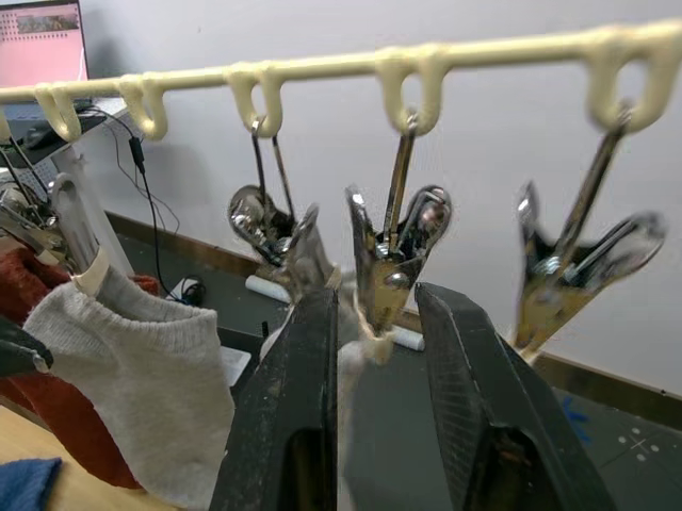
Q: Camera-wise, point (x=274, y=67) or point (x=551, y=327), which is closer?
A: point (x=274, y=67)
Q: What is the range offset of point (x=44, y=319) behind point (x=256, y=439)? Give it in cm.
A: 13.1
Q: Find the depth of point (x=17, y=46). Give it in cm.
A: 108.8
Q: The rust red sock at (x=37, y=294) — depth? Give it in cm.
A: 20.1
Q: What is the distance between the camera and point (x=35, y=465)? Give it in cm.
A: 30.4
Q: What's the range from the camera to point (x=444, y=226)? Give it in cm.
A: 15.1
Q: The rust red sock at (x=37, y=294) to point (x=274, y=67), how far? Give it in cm.
A: 16.2
